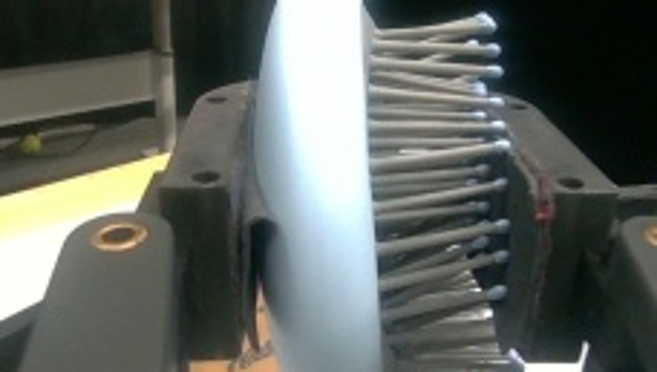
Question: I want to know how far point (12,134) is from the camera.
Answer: 200.2 centimetres

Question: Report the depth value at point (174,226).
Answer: 8.4 centimetres

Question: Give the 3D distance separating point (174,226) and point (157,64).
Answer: 180.6 centimetres

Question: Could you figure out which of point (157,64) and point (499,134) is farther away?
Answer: point (157,64)

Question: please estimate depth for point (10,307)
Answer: 36.5 centimetres

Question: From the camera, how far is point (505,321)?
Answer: 9.9 centimetres

